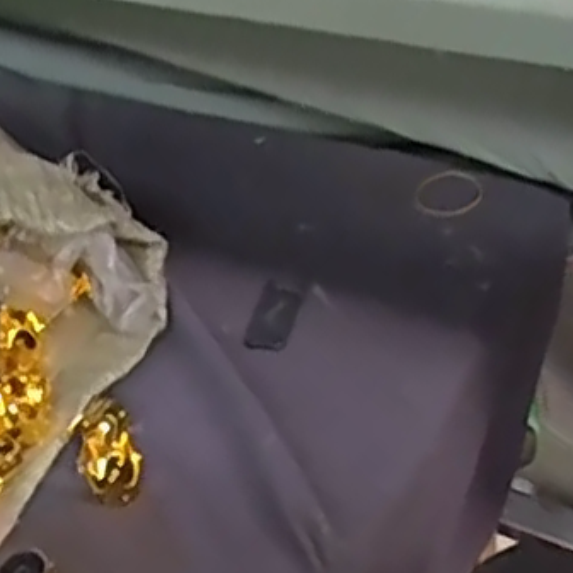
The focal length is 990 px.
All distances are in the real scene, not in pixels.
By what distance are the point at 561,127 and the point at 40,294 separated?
11.20 inches

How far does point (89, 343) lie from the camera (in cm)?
54.2

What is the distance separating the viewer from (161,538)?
1.448ft

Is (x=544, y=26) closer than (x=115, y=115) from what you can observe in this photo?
Yes

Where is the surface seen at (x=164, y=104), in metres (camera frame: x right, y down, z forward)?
(-0.095, -0.142, 0.764)

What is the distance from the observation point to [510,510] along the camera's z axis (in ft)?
2.753

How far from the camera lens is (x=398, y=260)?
592 millimetres

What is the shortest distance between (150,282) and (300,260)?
102 mm

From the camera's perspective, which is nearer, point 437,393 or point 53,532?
point 53,532

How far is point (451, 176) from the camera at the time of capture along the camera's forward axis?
2.083ft

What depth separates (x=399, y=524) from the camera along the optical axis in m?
0.473

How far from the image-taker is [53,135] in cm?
72.2

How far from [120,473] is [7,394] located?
0.075 m

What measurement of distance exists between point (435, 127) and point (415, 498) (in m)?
0.231

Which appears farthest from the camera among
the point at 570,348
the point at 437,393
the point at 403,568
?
the point at 570,348

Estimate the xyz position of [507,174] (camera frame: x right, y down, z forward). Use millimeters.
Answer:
(136, -69, 620)

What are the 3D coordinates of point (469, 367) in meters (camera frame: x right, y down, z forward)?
(0.097, 0.043, 0.537)

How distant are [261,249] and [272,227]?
22 mm

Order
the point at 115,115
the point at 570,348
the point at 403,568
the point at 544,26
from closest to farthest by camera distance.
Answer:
the point at 544,26
the point at 403,568
the point at 115,115
the point at 570,348

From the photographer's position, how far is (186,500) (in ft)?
1.489

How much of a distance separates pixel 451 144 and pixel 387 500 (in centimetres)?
24.4

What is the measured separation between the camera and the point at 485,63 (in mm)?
457

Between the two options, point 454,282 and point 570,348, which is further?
point 570,348
